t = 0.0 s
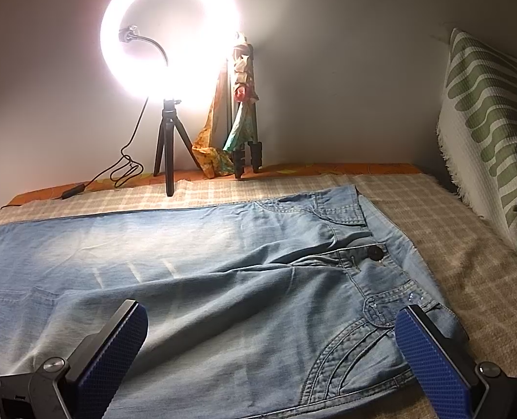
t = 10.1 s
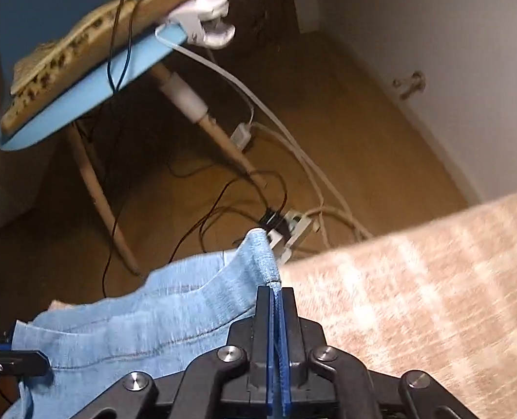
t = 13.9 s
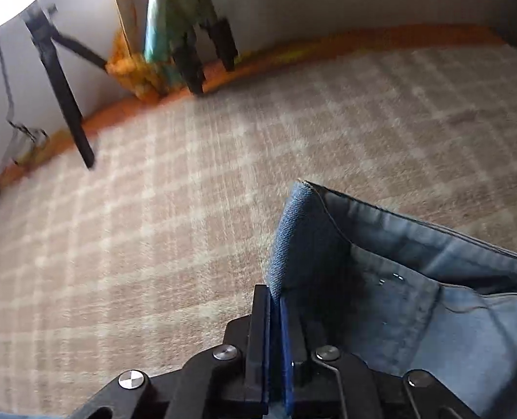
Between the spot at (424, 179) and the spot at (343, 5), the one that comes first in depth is the spot at (424, 179).
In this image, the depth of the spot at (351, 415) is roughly 2.0 inches.
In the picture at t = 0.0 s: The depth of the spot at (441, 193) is 24.7 inches.
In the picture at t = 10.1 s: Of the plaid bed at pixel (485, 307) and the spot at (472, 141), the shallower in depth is the plaid bed at pixel (485, 307).
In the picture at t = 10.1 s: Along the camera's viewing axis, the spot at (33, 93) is 11.2 inches out.
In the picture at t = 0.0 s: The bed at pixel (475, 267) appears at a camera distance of 15.7 inches.
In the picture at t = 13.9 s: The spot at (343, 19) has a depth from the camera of 14.3 inches.
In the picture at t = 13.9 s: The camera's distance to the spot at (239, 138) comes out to 11.3 inches.
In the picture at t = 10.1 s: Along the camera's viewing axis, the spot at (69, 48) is 11.0 inches out.
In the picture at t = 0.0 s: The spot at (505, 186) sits 19.8 inches from the camera.
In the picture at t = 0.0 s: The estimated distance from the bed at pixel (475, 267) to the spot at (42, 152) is 38.7 inches.
